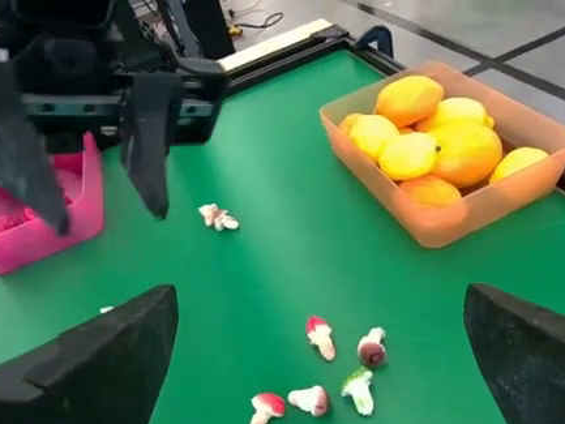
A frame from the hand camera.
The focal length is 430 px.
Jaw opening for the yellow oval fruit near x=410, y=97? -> 2.9 inches.
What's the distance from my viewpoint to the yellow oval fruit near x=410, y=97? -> 19.9 inches.
